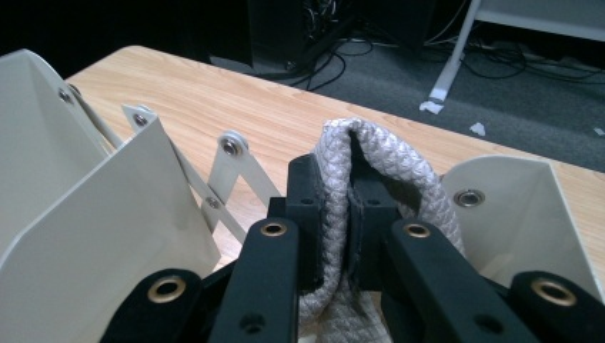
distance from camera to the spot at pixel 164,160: 0.154 m.
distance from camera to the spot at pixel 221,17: 1.287 m.
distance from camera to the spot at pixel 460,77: 1.477 m.
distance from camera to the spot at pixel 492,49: 1.620 m.
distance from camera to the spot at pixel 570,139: 1.184 m.
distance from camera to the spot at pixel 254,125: 0.370 m.
